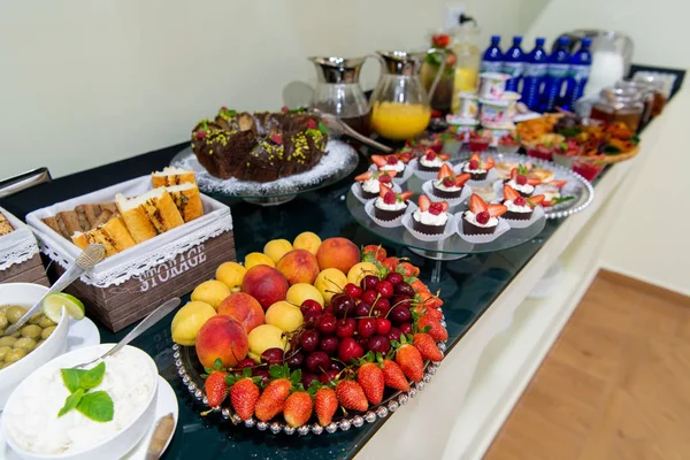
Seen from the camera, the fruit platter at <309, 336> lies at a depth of 743 mm.
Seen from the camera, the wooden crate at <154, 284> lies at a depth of 847 mm.
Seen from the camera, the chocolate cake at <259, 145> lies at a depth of 1061 mm.
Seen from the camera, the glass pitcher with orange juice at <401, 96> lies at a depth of 1373 mm.
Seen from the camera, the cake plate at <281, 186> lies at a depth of 1057 mm.
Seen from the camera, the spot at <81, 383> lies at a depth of 655 mm.
